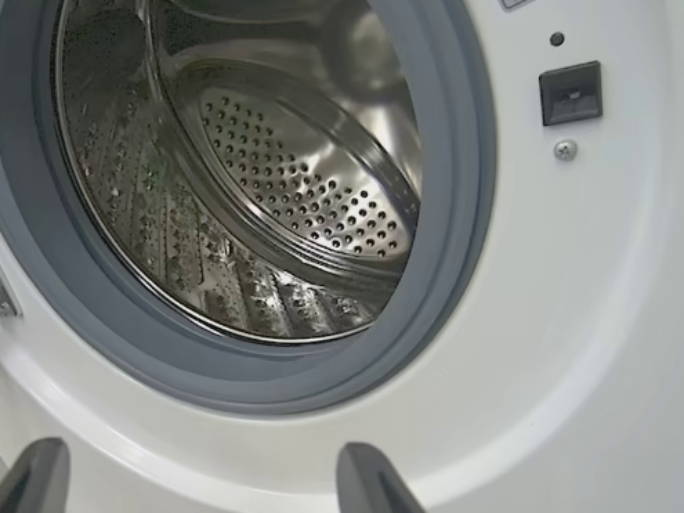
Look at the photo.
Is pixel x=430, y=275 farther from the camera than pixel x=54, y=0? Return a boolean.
false
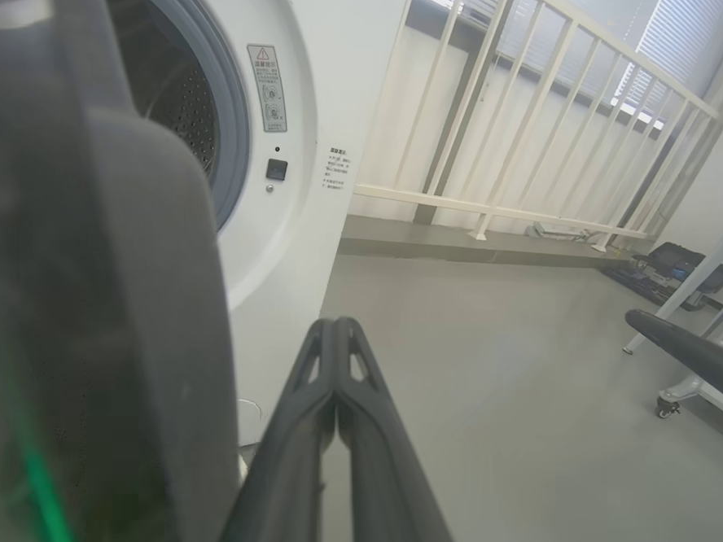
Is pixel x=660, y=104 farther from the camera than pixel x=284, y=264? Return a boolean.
true
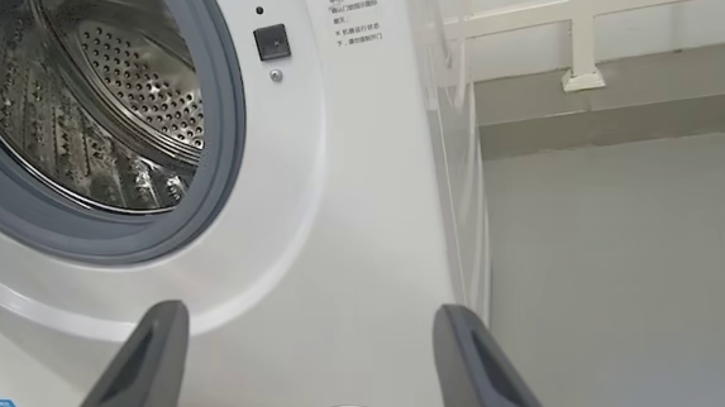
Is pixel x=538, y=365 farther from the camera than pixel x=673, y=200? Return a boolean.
false
